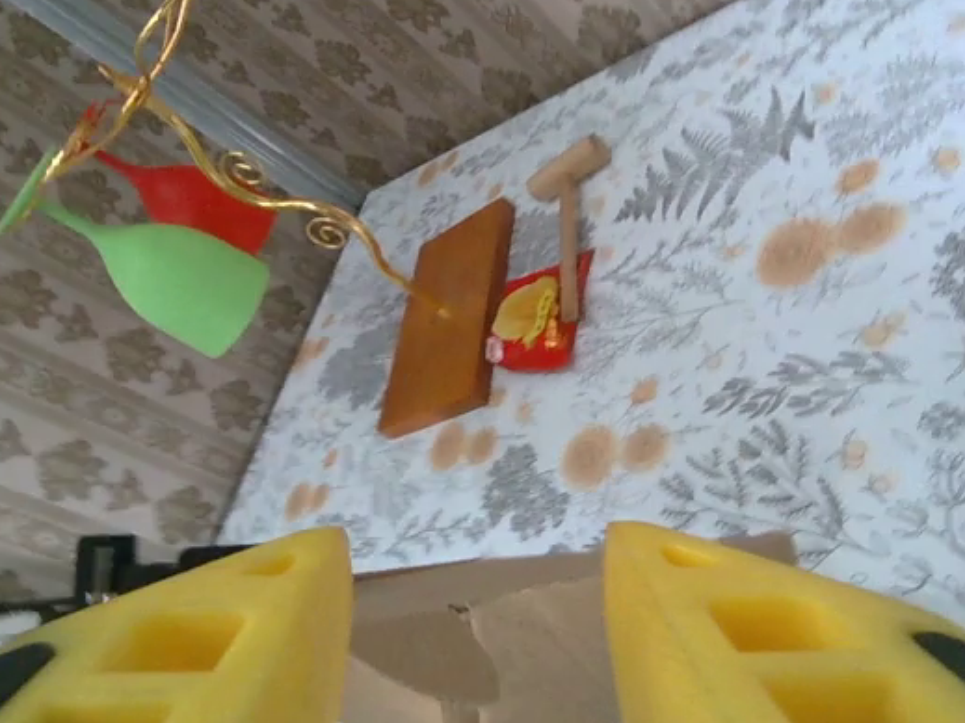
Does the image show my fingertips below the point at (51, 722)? no
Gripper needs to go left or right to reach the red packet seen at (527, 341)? right
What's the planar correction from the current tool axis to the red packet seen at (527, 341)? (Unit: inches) right: 1.7 inches, down: 7.5 inches
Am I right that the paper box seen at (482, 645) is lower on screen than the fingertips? yes
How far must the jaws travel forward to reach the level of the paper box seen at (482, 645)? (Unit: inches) 2.4 inches
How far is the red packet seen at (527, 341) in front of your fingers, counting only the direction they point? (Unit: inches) 15.4 inches
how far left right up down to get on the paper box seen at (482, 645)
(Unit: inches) right: 0.1 inches, down: 3.7 inches
